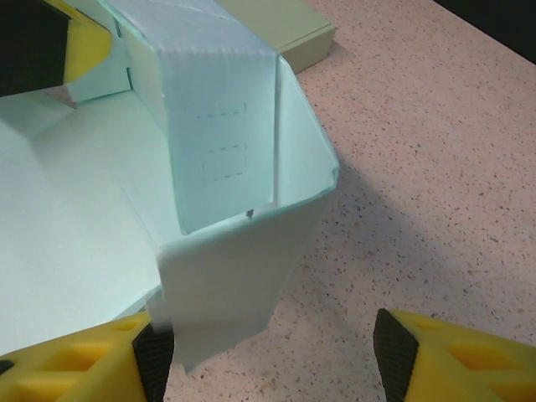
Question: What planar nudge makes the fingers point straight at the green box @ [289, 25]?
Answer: right by 1.7 cm, up by 8.9 cm

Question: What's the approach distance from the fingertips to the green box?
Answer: 30.7 cm

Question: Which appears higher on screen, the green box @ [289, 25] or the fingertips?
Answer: the green box @ [289, 25]

